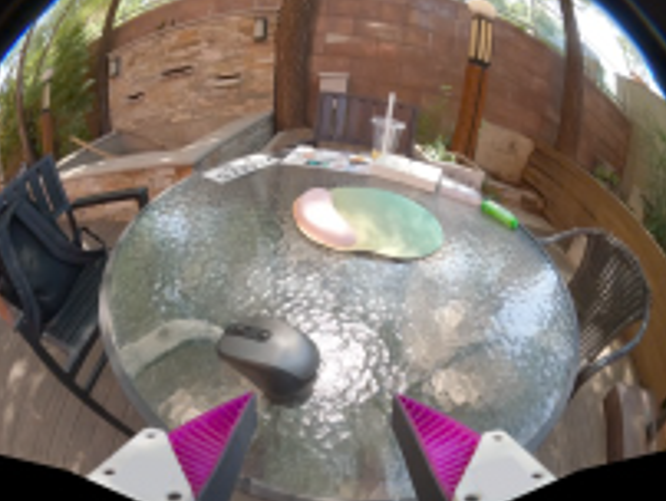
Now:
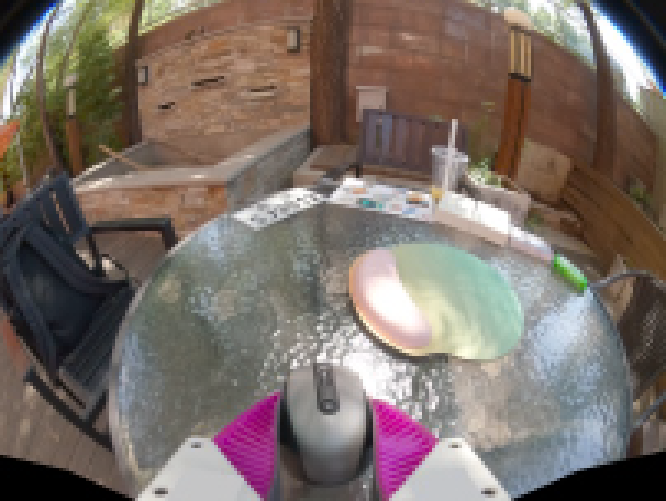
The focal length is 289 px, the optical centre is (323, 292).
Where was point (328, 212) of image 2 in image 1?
[280, 170]
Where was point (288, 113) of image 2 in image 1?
[252, 100]
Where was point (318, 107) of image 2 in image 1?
[281, 93]
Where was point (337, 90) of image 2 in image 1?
[300, 77]
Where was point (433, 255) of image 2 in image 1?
[366, 195]
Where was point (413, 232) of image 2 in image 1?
[351, 181]
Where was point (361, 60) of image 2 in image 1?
[325, 48]
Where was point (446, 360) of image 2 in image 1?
[370, 257]
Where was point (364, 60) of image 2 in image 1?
[328, 48]
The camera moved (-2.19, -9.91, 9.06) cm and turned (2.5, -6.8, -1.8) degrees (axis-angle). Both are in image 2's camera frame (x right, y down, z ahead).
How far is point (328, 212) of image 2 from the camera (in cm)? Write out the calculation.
Same point in image 1: (280, 170)
Lens distortion: too large to triangulate
Depth by eye ≈ 51.9 cm
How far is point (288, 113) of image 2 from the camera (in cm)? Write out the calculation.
Same point in image 1: (252, 100)
Lens distortion: too large to triangulate
Depth by eye ≈ 276.8 cm
